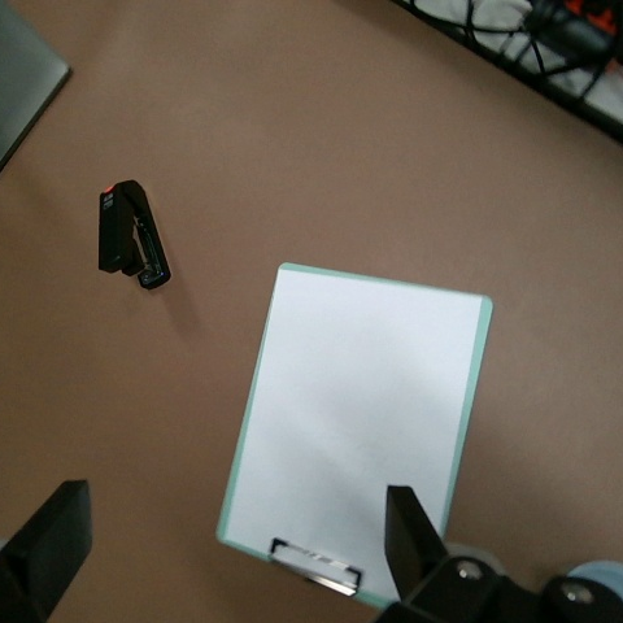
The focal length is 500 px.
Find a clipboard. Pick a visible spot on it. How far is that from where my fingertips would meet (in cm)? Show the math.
Where the fingertips would meet: pixel (242, 496), depth: about 16.4 cm
Clipboard: pixel (369, 364), depth: about 50.6 cm
Forward = object depth - fingertip depth = 50.6 - 16.4 = 34.2 cm
Right of the fingertips: about 10.5 cm
Down from the fingertips: about -0.9 cm
Straight-line distance = sqrt(forward^2 + right^2 + down^2) = sqrt(34.2^2 + 10.5^2 + (-0.9)^2) = 35.8 cm
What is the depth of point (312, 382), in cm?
52.4
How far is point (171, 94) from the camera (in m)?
0.644
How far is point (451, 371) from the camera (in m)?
0.476
